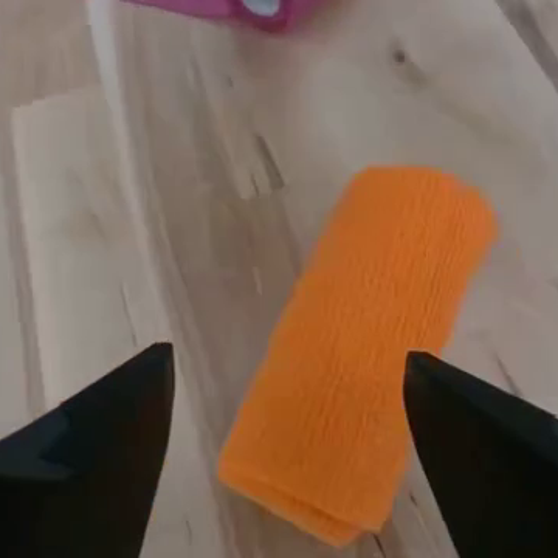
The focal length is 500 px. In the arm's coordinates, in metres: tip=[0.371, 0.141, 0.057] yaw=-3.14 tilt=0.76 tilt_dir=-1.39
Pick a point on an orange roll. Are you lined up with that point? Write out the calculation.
Orange roll: pixel (313, 458)
Where the gripper would land if lowered straight down: (301, 384)
Offset right in the image ≈ 0.002 m
Offset up in the image ≈ -0.018 m
Image right, in the arm's axes = (cos(yaw), sin(yaw)) = (cos(-3.14), sin(-3.14)) = (-1.000, -0.002)
Image up, in the arm's axes = (-sin(yaw), cos(yaw)) = (0.002, -1.000)
Move = offset right × image right + offset up × image up = 0.002 × (-1.000, -0.002) + (-0.018) × (0.002, -1.000) = (-0.002, 0.018) m
Target = tip + move = (0.371, 0.141) + (-0.002, 0.018) = (0.369, 0.159) m
Length of the move = √((-0.002)² + 0.018²) = 0.018 m
Lined up (within 0.02 m)? 0.018 < 0.02, so yes
